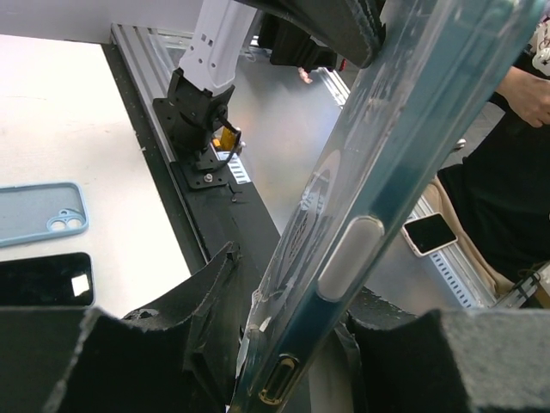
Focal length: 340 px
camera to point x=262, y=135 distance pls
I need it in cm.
From the viewpoint of this photo, point x=262, y=135 is 65 cm away.

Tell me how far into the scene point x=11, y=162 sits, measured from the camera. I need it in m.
The distance from the camera to point x=11, y=162 is 0.41 m.

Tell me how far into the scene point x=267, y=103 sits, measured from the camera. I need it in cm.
Measured from the camera, point x=267, y=103 is 71 cm away.

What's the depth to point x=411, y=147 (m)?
The depth of point x=411, y=147 is 0.06 m.

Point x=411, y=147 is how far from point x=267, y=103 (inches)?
Between point x=267, y=103 and point x=411, y=147, the distance is 27 in.

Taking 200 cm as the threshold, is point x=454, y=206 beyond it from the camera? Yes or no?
No.

